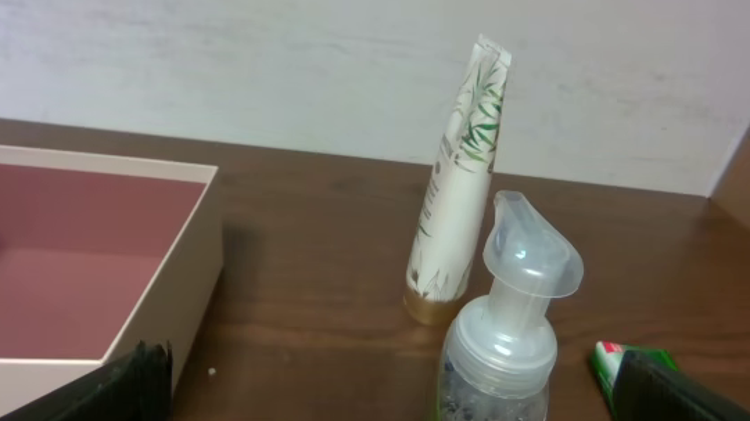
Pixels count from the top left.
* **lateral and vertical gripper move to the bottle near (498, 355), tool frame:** Right 1.6 inches; down 1.7 inches.
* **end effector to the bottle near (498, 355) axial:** 2.3 inches.
